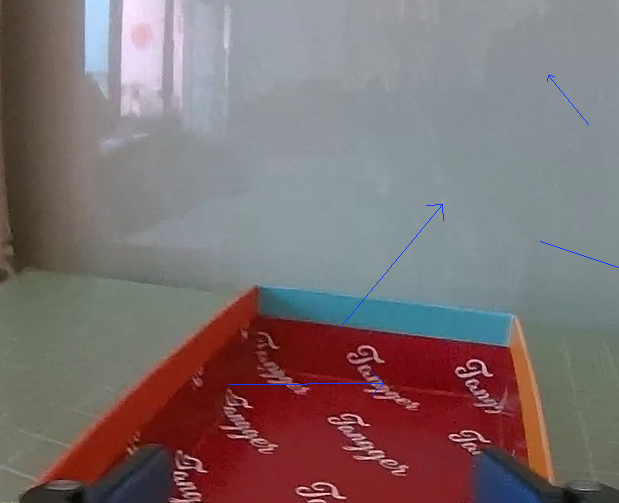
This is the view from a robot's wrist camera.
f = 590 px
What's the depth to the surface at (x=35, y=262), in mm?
The depth is 657 mm.

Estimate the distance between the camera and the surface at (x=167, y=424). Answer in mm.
Roughly 263 mm.

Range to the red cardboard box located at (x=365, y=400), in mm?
349 mm or so.

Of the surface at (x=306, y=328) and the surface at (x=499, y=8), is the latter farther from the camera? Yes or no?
Yes.

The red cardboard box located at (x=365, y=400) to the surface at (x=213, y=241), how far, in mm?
Roughly 282 mm in a straight line.

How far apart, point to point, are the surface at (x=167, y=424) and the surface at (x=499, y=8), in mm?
Somewhere around 413 mm.

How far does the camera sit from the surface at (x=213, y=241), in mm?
Estimated at 580 mm.

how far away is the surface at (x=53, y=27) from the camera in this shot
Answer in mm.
Close to 589 mm.

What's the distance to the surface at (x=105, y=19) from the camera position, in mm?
Around 569 mm.

